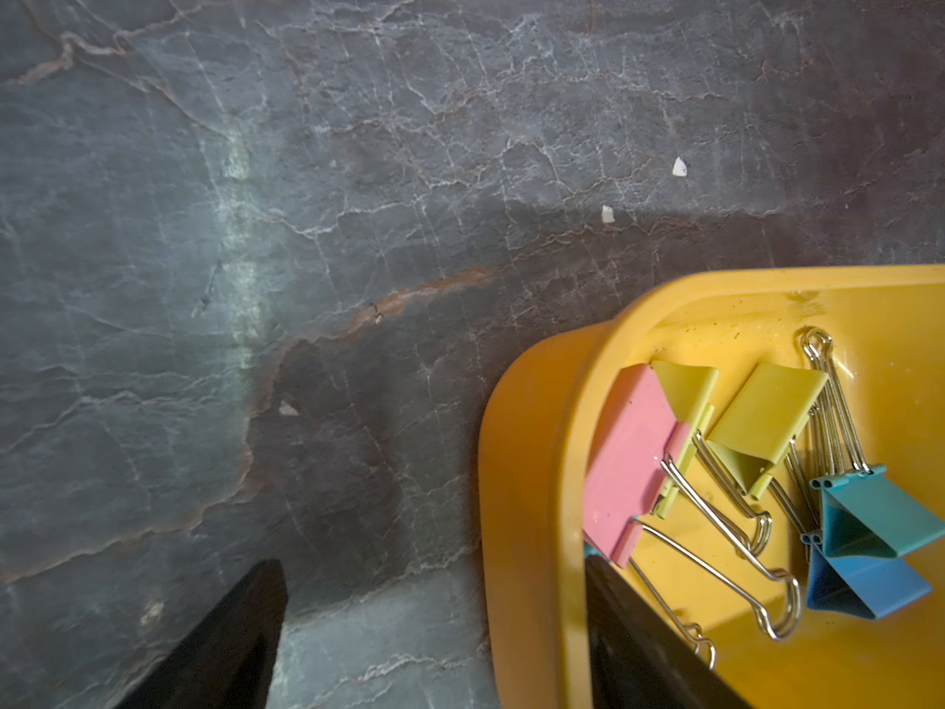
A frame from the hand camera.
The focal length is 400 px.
The blue clip seen at [876, 523] is on the left or the right of the end effector?
=> Right.
What is the remaining forward travel for the fingers to reach the blue clip seen at [876, 523], in centimetres?
=> Around 5.9 cm.
